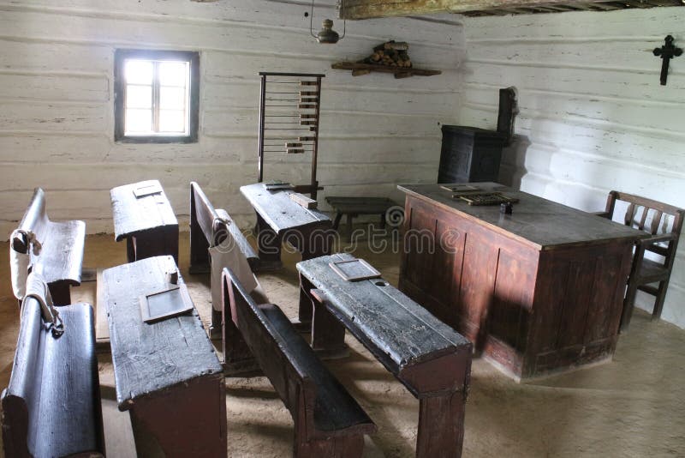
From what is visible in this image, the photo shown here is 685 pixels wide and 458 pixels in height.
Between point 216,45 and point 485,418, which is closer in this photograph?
point 485,418

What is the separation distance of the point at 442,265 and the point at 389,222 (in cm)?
293

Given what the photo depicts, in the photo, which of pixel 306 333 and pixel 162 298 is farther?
pixel 306 333

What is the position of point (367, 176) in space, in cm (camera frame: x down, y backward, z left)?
(-68, -806, -33)

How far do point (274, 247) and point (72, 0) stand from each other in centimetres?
317

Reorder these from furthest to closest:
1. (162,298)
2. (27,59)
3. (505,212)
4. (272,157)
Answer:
(272,157), (27,59), (505,212), (162,298)

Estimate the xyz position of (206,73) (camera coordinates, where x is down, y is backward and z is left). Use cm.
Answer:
(-171, -687, 150)

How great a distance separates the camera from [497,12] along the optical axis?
7258 millimetres

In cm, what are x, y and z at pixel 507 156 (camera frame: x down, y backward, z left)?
(-87, -751, -199)

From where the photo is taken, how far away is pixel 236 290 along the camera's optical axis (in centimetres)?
351

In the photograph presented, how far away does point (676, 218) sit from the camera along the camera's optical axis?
523 cm

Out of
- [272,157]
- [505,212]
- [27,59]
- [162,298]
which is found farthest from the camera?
[272,157]

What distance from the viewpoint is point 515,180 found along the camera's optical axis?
24.4ft

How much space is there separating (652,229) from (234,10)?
4.78m

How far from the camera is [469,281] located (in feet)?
15.7

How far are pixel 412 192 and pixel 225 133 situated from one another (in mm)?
2749

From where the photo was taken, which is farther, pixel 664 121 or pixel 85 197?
pixel 85 197

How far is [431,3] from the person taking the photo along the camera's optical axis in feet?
18.1

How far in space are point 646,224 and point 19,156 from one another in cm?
623

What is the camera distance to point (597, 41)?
6180 mm

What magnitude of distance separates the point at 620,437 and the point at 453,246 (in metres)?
1.81

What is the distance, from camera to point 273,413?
378 centimetres

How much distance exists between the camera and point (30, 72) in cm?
626
